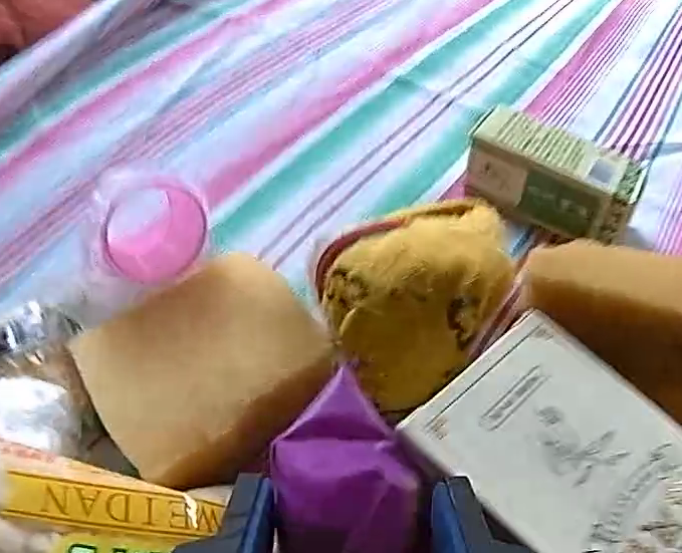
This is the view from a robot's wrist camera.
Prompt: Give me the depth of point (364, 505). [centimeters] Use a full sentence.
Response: Point (364, 505) has a depth from the camera of 11.0 cm.

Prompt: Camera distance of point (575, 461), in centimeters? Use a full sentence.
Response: From the lens, point (575, 461) is about 13.0 cm away.

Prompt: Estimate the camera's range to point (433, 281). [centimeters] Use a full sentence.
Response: Point (433, 281) sits 16.5 cm from the camera.

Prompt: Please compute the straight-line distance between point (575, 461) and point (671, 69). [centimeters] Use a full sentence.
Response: Between point (575, 461) and point (671, 69), the distance is 33.3 cm.

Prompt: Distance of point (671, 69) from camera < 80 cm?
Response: Yep.

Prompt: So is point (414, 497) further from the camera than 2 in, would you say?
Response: Yep.

